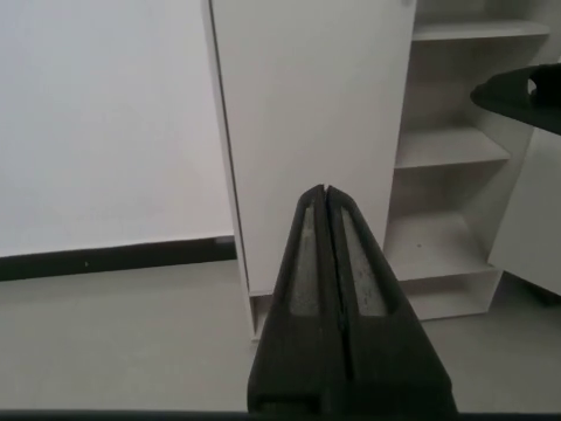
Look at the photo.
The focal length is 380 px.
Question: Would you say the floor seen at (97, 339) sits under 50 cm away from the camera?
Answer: no

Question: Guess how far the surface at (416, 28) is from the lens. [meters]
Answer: 0.501

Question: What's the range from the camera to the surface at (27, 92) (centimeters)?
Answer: 66.3

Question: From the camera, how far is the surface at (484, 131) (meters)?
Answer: 0.677

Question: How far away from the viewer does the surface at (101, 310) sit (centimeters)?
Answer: 78.3

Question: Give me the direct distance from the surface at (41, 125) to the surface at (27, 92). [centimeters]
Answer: 5.8

